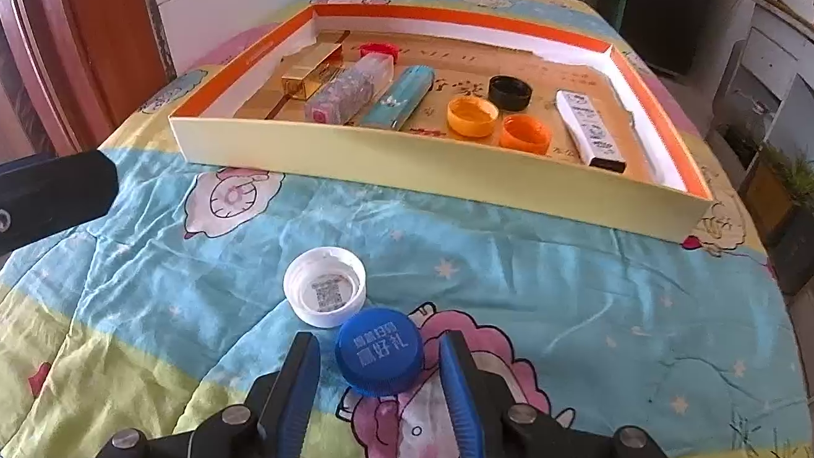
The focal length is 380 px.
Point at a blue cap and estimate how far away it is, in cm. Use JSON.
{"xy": [380, 346], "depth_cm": 12.2}
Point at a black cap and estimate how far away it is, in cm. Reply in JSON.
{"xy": [508, 91], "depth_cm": 23.8}
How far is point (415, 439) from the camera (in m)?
0.112
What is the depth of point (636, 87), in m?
0.232
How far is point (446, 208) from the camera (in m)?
0.178
